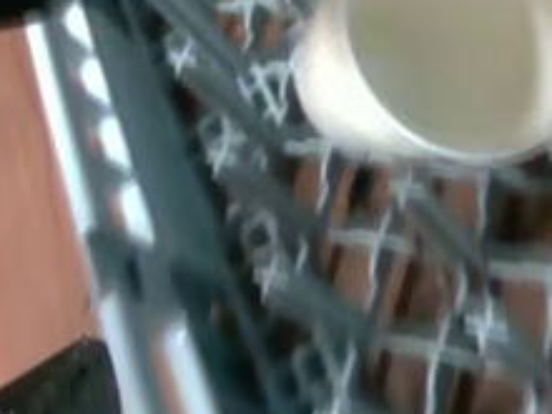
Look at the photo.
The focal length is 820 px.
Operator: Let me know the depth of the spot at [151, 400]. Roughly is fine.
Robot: Maybe 27cm.
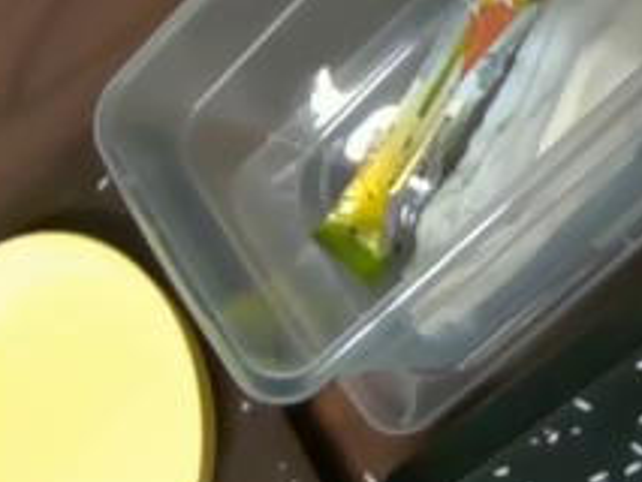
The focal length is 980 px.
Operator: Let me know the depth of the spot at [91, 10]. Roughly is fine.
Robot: Maybe 51cm.
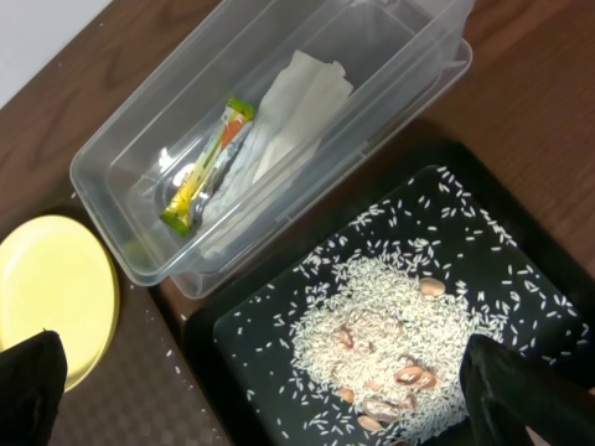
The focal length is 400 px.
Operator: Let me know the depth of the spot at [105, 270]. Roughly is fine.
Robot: Maybe 39cm.
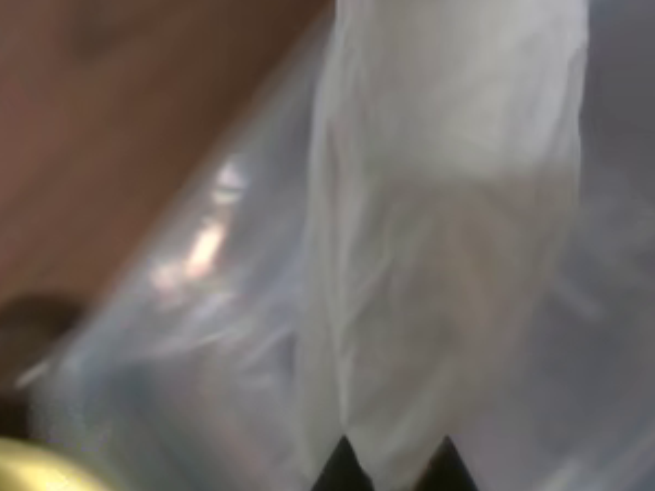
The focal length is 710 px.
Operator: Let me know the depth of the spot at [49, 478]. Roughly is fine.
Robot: Maybe 27cm.
